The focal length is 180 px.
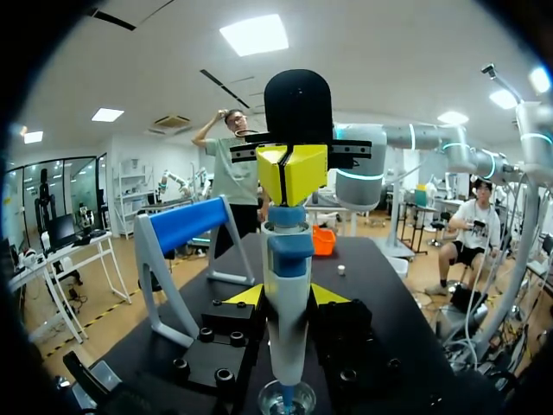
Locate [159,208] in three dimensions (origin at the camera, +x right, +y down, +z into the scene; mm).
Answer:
(-2078, -126, 2506)

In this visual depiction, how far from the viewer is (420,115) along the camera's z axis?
2853mm

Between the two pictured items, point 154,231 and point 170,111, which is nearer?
point 154,231

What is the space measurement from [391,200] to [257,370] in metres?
4.444

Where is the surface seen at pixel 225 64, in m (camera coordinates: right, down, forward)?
(-0.772, -1.935, 1.639)

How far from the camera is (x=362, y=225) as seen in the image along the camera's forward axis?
4056mm

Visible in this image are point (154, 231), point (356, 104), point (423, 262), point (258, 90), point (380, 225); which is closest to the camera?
point (154, 231)

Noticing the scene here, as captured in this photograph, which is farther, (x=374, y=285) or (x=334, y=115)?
(x=334, y=115)

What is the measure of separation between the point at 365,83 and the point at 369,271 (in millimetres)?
2952

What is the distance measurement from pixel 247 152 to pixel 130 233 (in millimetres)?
4759

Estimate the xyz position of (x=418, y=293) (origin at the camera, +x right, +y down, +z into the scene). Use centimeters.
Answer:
(137.6, 79.9, 141.1)

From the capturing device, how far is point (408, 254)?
209.6 centimetres

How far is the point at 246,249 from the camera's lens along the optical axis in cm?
80.9

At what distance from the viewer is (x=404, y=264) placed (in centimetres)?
154.0

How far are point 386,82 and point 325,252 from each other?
2918mm

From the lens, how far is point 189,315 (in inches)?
10.10

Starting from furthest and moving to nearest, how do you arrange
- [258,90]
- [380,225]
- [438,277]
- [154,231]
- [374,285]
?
[380,225] > [258,90] > [438,277] > [374,285] > [154,231]

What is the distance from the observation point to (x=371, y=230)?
3.608 metres

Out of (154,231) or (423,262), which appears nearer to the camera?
(154,231)

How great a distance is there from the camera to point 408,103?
8.118ft

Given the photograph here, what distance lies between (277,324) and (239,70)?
277.8 centimetres

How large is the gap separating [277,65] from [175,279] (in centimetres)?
300.2

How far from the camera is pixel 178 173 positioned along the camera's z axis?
200.56 inches
